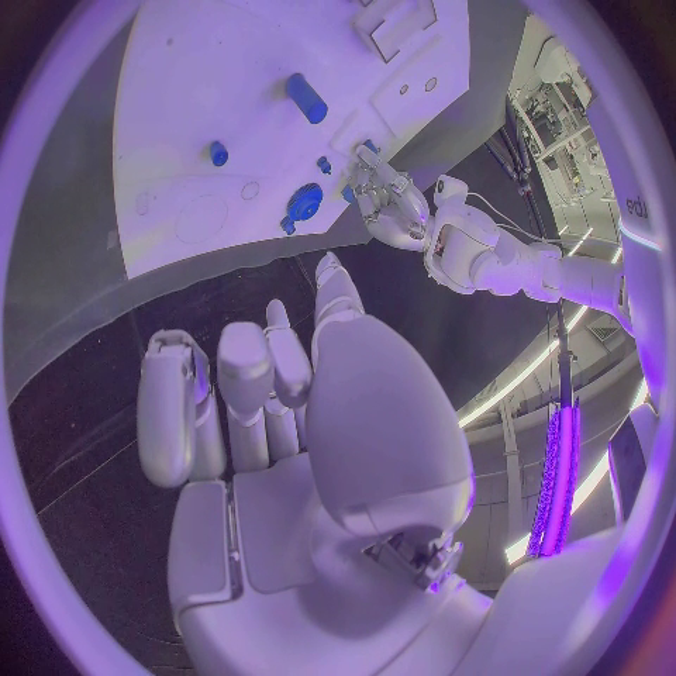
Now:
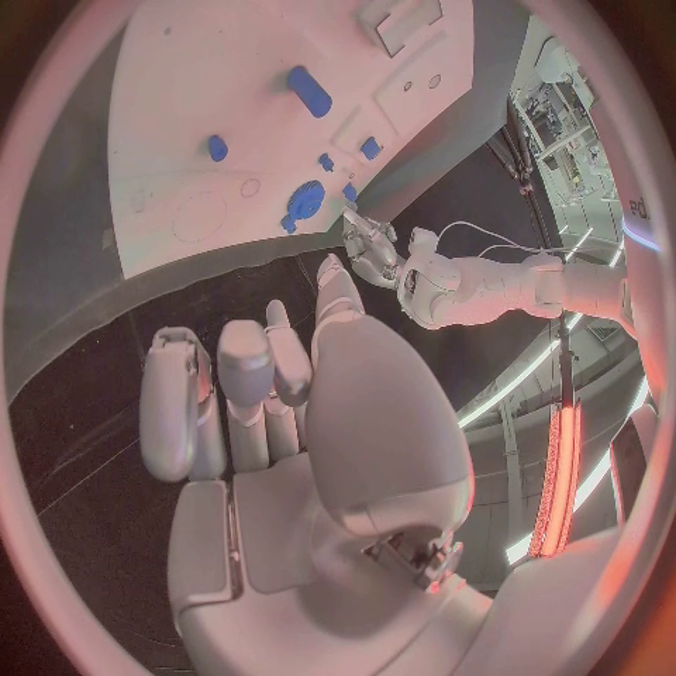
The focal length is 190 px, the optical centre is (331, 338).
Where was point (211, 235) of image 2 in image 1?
[213, 237]
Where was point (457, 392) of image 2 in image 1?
[456, 391]
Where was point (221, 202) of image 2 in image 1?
[223, 204]
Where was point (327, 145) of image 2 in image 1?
[325, 149]
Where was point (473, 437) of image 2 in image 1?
[473, 437]
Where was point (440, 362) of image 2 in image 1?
[439, 362]
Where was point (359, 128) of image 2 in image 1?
[357, 132]
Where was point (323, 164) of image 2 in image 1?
[321, 166]
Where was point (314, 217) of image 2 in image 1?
[313, 218]
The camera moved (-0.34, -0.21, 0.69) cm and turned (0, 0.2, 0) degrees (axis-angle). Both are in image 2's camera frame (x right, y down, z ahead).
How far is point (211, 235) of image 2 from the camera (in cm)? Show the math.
In image 1: (213, 237)
Lens distortion: too large to triangulate
Estimated depth ≈ 20.0 cm
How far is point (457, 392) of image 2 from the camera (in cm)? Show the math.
In image 1: (456, 391)
Lens distortion: too large to triangulate
Estimated depth ≈ 104.3 cm
